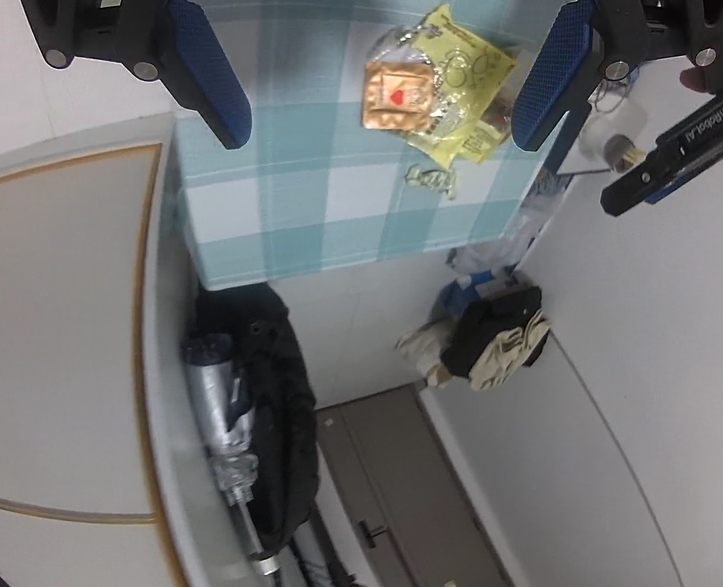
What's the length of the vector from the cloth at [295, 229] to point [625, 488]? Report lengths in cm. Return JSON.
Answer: {"answer_cm": 160.9}
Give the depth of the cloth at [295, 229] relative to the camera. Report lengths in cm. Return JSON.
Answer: {"answer_cm": 36.6}
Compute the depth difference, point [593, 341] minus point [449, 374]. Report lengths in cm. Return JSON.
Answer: {"answer_cm": -58.9}
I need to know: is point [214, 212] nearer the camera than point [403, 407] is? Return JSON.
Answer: {"answer": true}
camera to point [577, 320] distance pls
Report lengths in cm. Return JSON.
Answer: {"answer_cm": 121.4}
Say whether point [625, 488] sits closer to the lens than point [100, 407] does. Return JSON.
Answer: {"answer": false}
